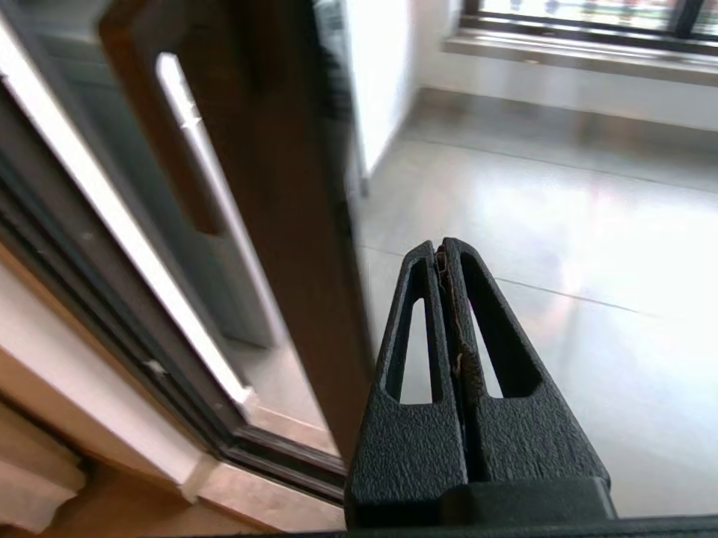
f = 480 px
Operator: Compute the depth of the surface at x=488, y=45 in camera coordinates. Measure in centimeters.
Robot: Around 146.6 centimeters.
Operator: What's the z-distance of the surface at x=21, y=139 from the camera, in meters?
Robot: Around 0.559 meters.
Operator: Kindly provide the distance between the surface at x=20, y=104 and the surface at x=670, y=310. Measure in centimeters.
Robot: Around 135.3 centimeters.
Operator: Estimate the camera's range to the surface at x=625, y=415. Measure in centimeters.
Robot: Around 104.1 centimeters.
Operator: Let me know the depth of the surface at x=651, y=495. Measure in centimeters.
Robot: Around 94.0 centimeters.
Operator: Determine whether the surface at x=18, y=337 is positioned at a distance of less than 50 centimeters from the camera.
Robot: Nope.
